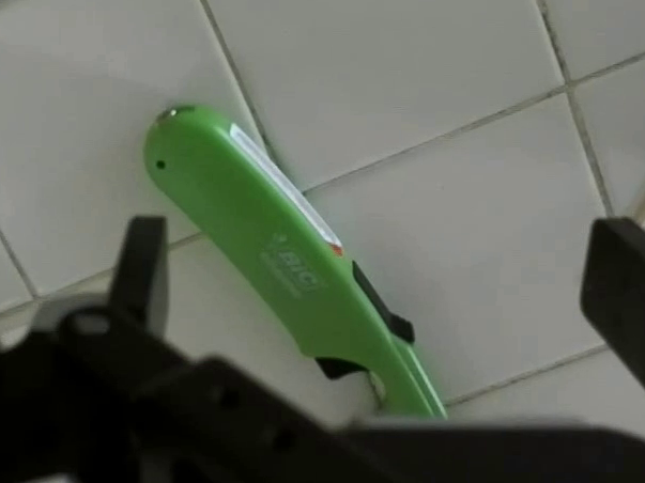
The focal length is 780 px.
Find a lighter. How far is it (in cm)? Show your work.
Position in the image: (251, 231)
Edges: (262, 300), (337, 236)
Apparent size = √((337 - 262)² + (300 - 236)²) = 99 px
True size ≈ 3.7 cm
Depth = focal length × true size / apparent size = 780 × 3.7 / 99 = 29.2 cm
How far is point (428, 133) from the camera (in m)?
0.301
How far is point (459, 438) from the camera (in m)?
0.094
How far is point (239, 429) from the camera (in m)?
0.087
